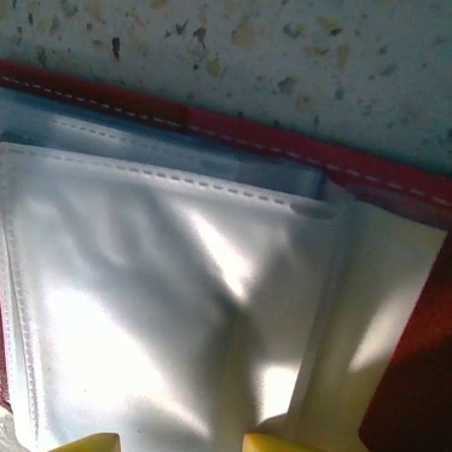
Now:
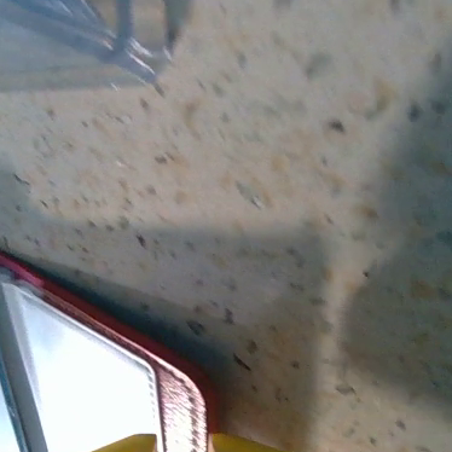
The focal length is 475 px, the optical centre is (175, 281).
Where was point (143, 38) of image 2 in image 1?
out of view
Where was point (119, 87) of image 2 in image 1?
out of view
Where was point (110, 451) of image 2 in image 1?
on the gripper
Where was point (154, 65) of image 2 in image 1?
out of view
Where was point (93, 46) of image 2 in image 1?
out of view
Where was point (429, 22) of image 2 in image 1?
out of view
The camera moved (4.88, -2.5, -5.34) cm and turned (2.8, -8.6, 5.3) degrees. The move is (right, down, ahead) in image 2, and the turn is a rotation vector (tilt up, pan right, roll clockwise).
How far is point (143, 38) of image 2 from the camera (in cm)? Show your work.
In image 1: out of view, so can't triangulate
Estimated depth ≈ 7.8 cm
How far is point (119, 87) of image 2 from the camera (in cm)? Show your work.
In image 1: out of view, so can't triangulate
Estimated depth ≈ 8.6 cm
